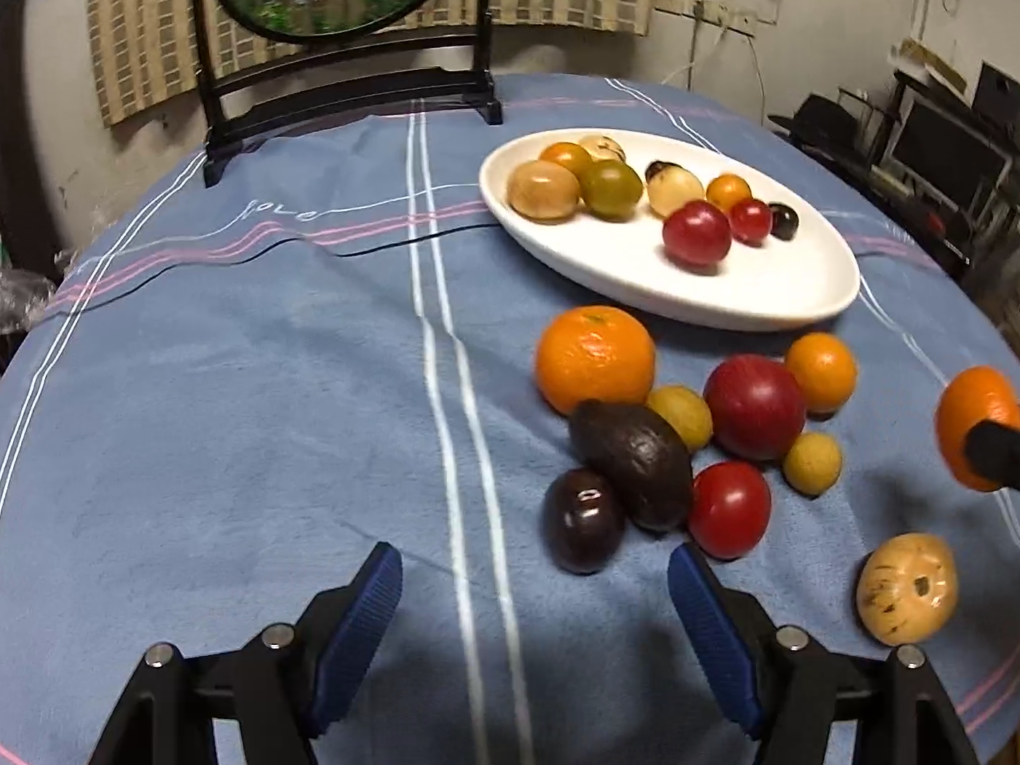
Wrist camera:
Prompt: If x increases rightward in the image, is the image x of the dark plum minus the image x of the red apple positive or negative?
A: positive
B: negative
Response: B

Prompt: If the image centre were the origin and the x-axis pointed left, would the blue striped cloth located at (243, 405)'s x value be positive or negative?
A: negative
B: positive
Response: B

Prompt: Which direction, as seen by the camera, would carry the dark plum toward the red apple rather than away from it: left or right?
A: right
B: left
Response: A

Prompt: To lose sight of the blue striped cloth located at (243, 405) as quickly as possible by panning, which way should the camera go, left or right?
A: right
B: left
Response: A

